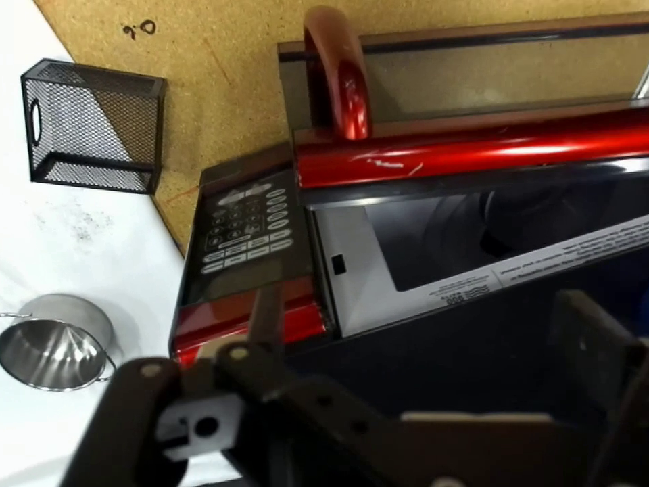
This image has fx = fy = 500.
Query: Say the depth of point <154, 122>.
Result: I'd say 50.6 centimeters.
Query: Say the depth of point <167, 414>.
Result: I'd say 10.0 centimeters.
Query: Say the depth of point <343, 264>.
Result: I'd say 39.7 centimeters.
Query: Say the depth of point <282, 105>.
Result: I'd say 50.9 centimeters.
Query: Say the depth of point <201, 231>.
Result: I'd say 41.2 centimeters.
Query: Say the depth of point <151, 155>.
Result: I'd say 52.3 centimeters.
